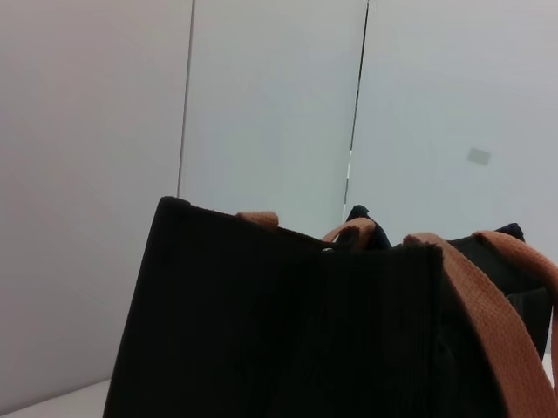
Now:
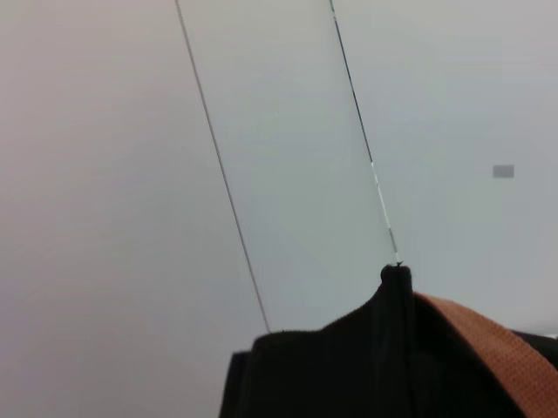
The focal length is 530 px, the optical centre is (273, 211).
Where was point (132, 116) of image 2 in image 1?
out of view
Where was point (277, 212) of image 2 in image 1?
[237, 88]
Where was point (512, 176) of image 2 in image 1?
[487, 163]
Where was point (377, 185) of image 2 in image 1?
[352, 130]
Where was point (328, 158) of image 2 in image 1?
[313, 72]
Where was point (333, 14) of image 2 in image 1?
out of view
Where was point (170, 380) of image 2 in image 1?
[44, 173]
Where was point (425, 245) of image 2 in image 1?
[375, 206]
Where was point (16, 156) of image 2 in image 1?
out of view
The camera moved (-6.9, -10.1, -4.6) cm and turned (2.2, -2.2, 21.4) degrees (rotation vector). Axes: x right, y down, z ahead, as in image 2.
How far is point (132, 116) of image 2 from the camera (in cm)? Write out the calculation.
Match in image 1: out of view, so can't triangulate
Depth by eye ≈ 48.9 cm
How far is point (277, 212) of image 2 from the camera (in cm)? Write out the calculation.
Match in image 1: (237, 88)
Lens distortion: small
Without the rotation = (237, 88) rotated by (-2.2, 2.2, -21.4) degrees = (219, 127)
Disparity in y = 127 − 212 = -85 px
Pixels from centre = 127 − 211 = -84 px
Depth = (focal length × move down − pixels from centre × move ahead) ÷ disparity = (530 × (-10.1) − (-84) × (-4.6)) ÷ (-85) = (-5353 − 386.4) ÷ (-85) = -5739.4 ÷ (-85) = 67.5 cm
